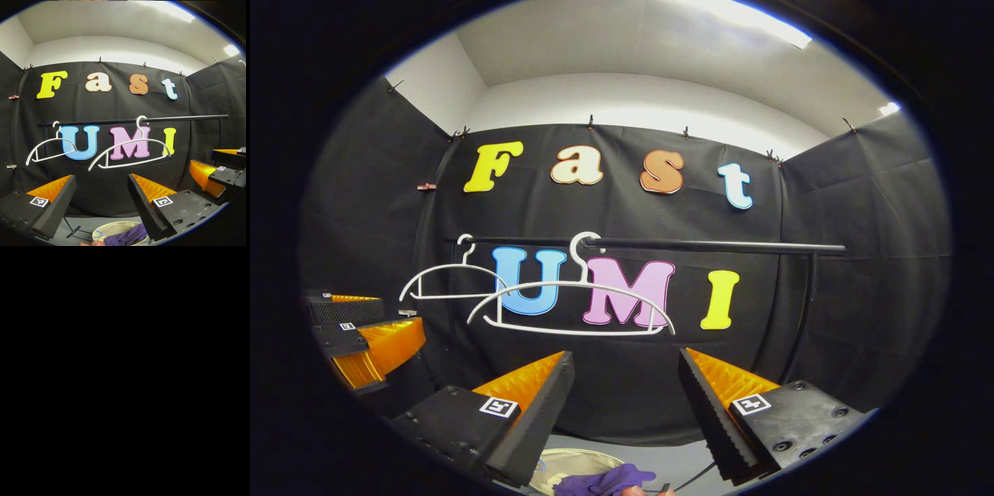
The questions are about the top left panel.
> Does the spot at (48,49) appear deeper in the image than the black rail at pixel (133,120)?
Yes.
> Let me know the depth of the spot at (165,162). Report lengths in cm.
93.8
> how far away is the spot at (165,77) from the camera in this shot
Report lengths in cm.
109.4
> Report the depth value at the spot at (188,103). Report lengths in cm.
110.8
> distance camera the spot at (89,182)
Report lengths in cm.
76.4
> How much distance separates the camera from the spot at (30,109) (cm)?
70.5
